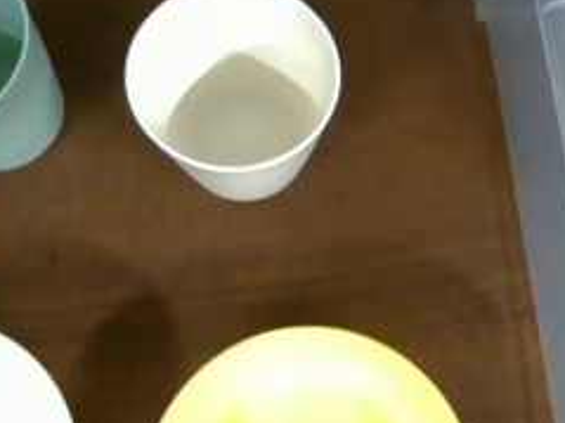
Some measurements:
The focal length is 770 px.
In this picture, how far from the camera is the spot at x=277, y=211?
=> approximately 0.351 m
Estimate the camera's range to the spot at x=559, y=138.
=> approximately 0.233 m
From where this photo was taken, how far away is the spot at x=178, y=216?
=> approximately 0.351 m
